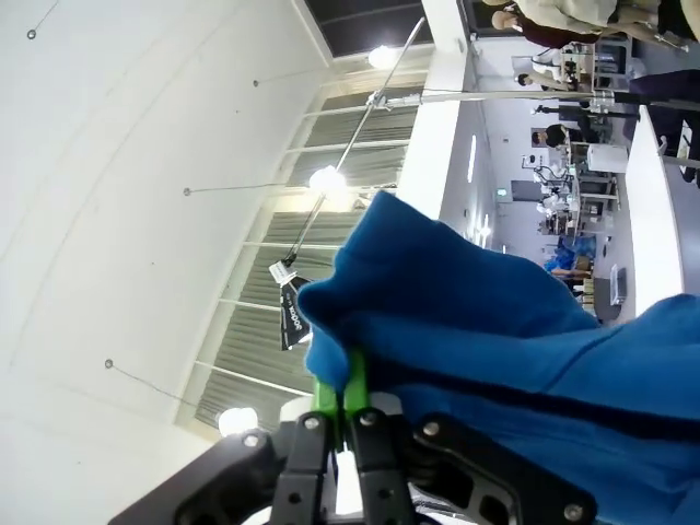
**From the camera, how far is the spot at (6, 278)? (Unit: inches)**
Approximately 99.3 inches.

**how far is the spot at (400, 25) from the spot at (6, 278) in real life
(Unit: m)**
Approximately 6.948 metres.

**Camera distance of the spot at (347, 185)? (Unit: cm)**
Approximately 546.7 centimetres.

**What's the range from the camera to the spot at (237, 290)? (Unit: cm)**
Approximately 505.1 centimetres.

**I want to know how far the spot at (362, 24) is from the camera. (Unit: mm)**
Approximately 6234 millimetres.

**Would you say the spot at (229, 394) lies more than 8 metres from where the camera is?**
No.

